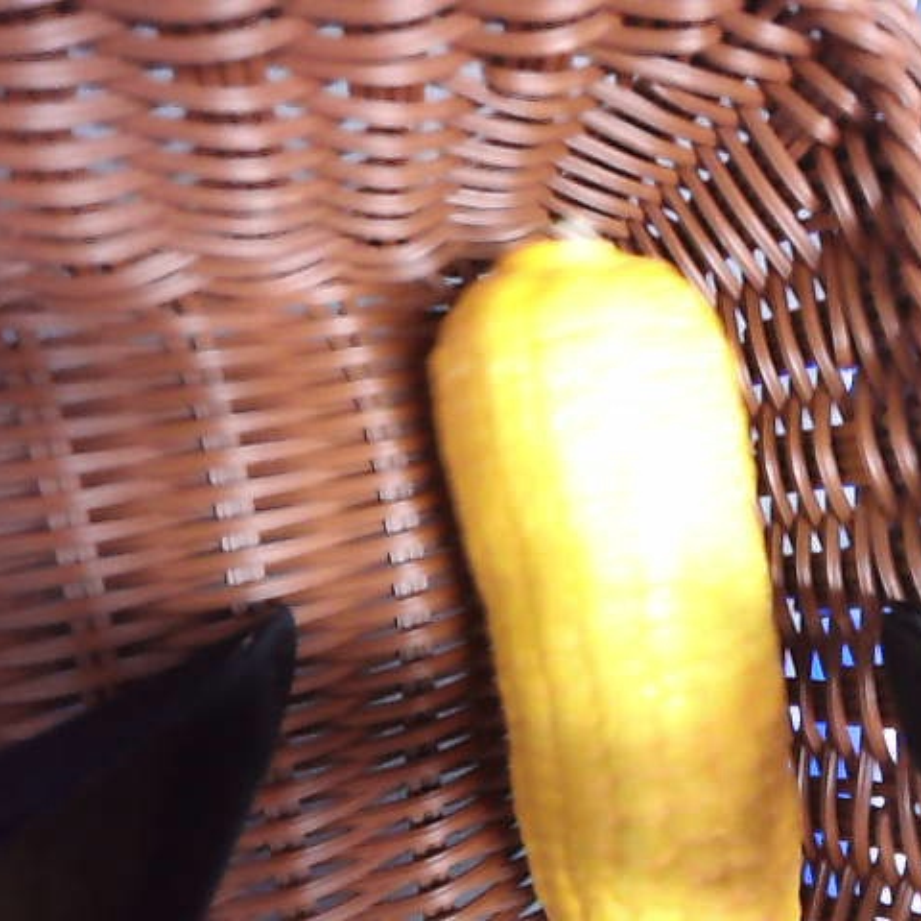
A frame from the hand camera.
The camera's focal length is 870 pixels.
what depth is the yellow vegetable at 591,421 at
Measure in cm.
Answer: 12.4cm
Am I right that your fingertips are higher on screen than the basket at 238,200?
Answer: no
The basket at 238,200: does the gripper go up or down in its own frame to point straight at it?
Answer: up
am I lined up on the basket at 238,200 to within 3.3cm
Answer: no
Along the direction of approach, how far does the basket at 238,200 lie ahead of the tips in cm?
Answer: 1.3cm
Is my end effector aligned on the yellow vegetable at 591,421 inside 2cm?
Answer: no
